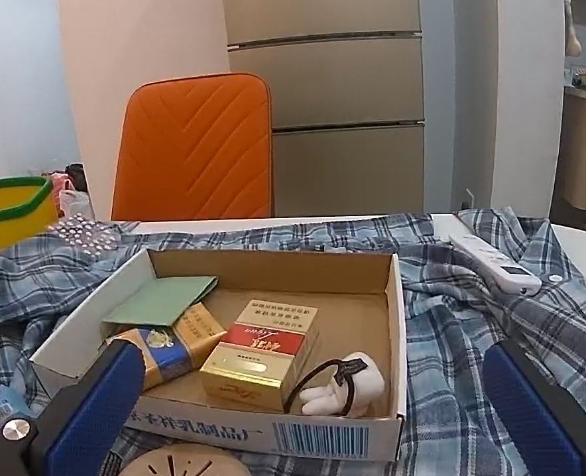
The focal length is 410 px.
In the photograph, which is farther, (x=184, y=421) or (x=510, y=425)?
(x=184, y=421)

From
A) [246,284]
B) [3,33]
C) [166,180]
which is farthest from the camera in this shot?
[3,33]

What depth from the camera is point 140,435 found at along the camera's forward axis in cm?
22.8

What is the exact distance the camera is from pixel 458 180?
1541mm

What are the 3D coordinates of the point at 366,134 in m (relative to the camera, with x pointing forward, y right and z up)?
(1.066, 0.199, 0.281)

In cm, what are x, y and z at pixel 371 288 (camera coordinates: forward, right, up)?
(35.1, 6.9, -4.4)

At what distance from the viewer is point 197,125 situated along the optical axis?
2.260 ft

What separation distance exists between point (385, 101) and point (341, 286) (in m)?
0.81

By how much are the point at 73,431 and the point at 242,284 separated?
1.005 ft

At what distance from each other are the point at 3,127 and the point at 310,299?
10.032 feet

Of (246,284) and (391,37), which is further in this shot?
(391,37)

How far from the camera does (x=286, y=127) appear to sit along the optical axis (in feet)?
3.55

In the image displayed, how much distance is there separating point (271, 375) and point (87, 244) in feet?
1.07

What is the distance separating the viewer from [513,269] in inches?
12.04

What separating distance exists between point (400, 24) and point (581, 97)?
661mm

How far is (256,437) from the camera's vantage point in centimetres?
20.1

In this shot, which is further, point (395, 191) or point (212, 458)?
point (395, 191)

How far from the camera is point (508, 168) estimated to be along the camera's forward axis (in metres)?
1.14

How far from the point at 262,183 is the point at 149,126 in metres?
0.28

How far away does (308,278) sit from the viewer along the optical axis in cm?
36.0

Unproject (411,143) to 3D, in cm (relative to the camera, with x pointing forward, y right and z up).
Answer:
(106.6, 32.6, 25.9)

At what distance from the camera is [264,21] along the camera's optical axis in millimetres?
955

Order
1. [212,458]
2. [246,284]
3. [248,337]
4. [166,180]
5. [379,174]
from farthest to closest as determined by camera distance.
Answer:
[379,174] → [166,180] → [246,284] → [248,337] → [212,458]
